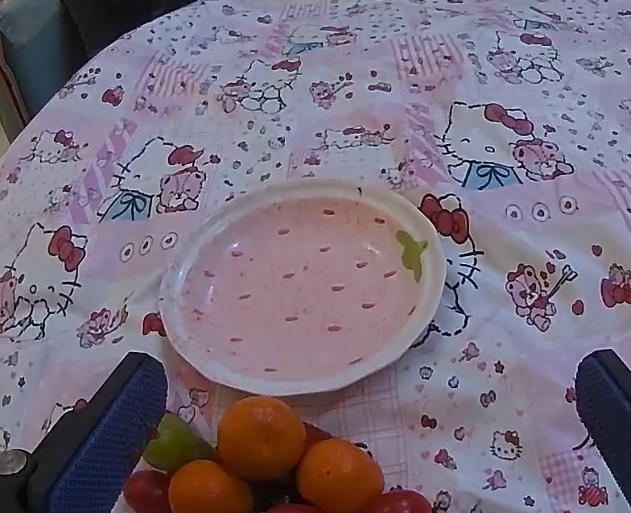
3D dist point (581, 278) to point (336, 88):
363 mm
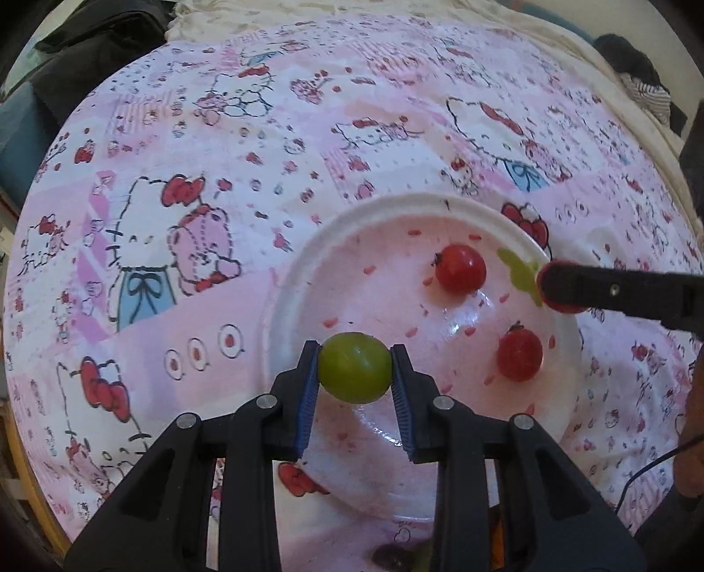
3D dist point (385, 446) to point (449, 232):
142 mm
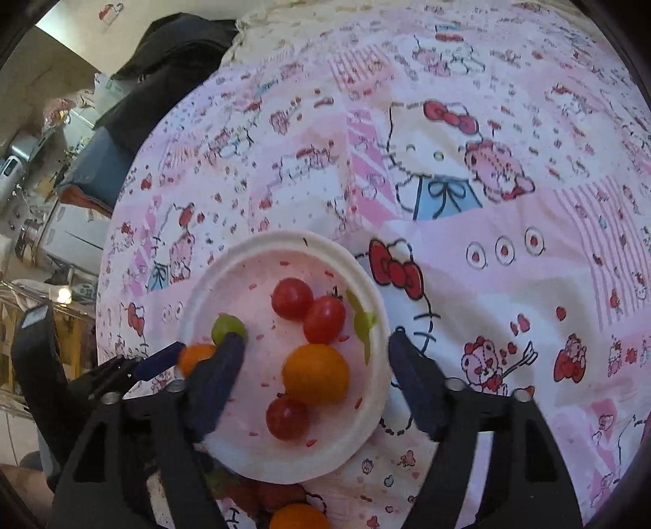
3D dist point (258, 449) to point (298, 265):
155 mm
